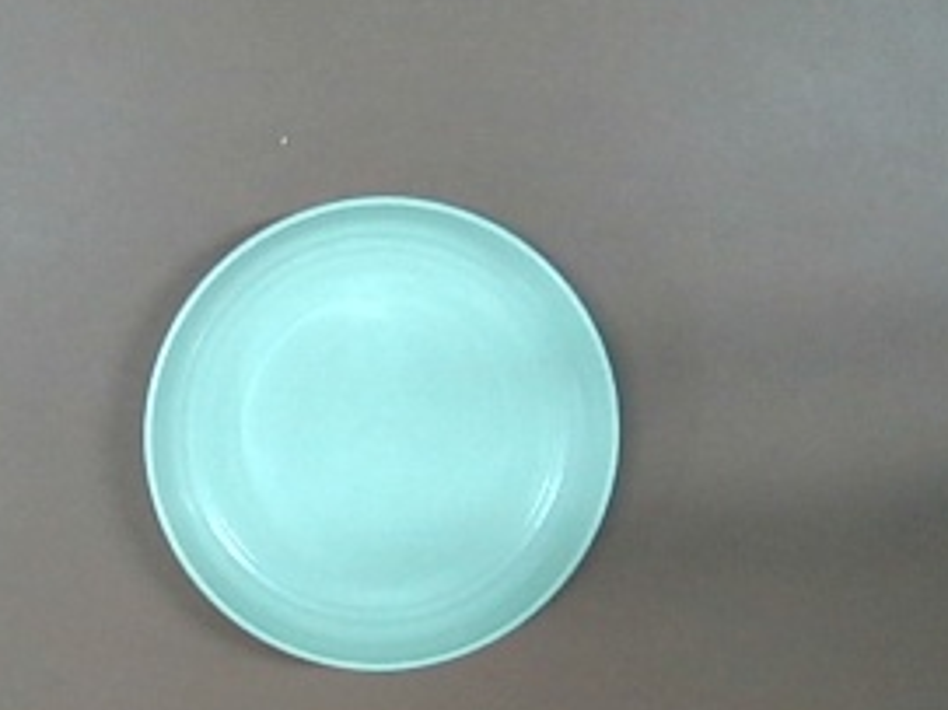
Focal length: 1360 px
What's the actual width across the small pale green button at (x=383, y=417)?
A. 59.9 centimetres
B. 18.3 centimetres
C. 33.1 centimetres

B

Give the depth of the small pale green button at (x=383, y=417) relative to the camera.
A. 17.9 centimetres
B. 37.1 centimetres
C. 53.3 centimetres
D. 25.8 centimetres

C

